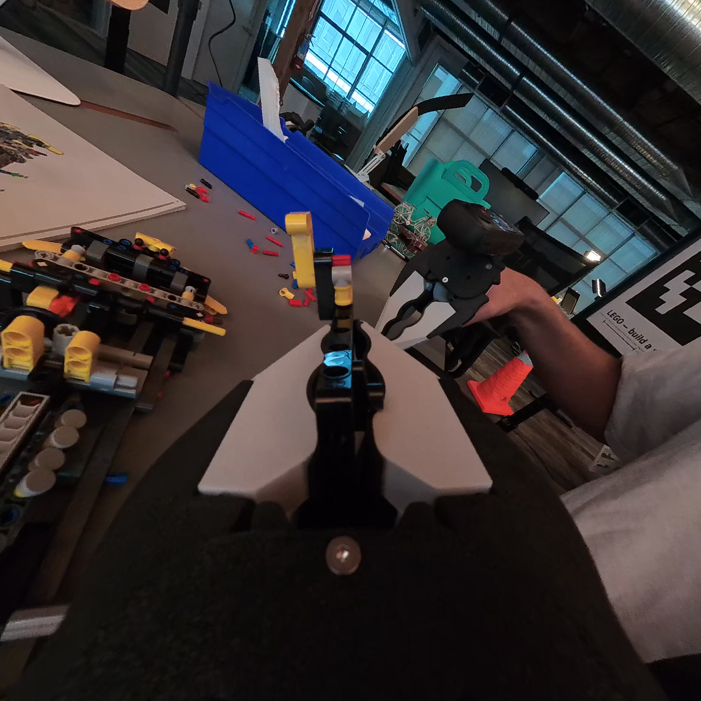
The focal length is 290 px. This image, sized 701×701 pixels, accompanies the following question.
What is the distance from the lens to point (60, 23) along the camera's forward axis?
8.246ft

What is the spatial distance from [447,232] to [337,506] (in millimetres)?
222

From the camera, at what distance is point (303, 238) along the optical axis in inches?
4.61

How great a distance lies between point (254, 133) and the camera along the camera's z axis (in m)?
0.400

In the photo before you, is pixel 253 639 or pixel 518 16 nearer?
pixel 253 639

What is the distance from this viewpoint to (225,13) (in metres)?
3.816

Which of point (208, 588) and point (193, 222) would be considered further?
point (193, 222)

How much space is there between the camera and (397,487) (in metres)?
0.070

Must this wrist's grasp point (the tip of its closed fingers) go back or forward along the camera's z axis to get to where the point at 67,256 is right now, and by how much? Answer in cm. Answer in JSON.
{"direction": "forward", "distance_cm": 2.1}

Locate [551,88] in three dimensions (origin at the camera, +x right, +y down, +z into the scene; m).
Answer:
(2.919, -3.817, 4.280)

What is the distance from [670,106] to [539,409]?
5433 millimetres

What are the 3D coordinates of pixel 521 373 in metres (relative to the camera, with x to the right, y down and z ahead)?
(1.234, 0.168, 2.126)

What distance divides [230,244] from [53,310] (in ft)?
0.742

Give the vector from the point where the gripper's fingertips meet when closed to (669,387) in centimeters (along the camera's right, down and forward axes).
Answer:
(32.7, 5.2, 14.9)

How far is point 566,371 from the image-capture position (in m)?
0.359

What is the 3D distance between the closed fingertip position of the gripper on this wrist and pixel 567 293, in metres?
4.144

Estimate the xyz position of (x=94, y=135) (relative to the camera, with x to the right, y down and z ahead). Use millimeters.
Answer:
(-289, -242, 332)

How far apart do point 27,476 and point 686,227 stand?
7427 millimetres

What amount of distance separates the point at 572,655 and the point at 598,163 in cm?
701.6

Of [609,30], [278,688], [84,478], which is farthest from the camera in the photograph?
[609,30]

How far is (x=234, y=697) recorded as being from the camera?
3.7cm

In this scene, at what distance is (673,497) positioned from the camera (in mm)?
215

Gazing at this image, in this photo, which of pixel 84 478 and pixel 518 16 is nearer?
pixel 84 478

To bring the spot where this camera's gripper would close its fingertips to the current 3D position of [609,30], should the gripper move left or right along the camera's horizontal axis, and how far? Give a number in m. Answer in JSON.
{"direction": "right", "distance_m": 2.915}

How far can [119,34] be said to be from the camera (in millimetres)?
1585

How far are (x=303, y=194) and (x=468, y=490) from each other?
44.6 cm

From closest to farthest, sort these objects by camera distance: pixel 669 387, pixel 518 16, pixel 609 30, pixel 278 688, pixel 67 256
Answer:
pixel 278 688
pixel 67 256
pixel 669 387
pixel 609 30
pixel 518 16
